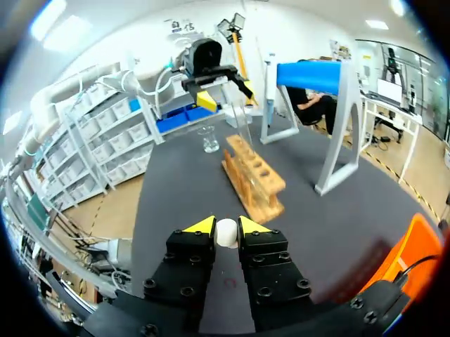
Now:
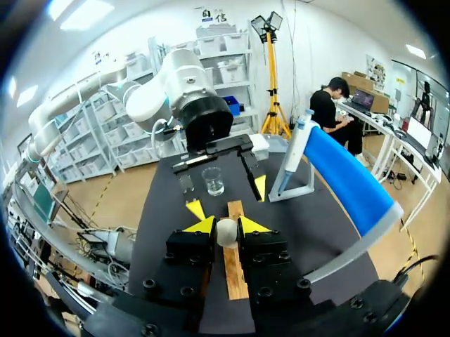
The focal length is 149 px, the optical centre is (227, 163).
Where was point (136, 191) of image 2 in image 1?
[130, 203]
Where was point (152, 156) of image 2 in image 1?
[141, 167]
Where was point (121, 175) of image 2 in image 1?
[113, 193]
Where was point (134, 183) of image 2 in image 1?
[127, 196]
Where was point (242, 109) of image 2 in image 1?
[220, 108]
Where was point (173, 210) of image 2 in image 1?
[174, 173]
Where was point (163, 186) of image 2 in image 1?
[160, 161]
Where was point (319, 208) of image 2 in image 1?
[308, 140]
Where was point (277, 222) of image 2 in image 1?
[274, 154]
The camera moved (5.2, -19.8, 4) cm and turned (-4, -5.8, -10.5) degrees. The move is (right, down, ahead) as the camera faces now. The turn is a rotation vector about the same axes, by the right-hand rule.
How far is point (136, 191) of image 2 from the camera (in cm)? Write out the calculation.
In image 1: (130, 203)
Lens distortion: too large to triangulate
Estimated depth ≈ 171.8 cm
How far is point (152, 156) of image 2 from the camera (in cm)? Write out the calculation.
In image 1: (141, 167)
Lens distortion: too large to triangulate
Estimated depth ≈ 200.6 cm
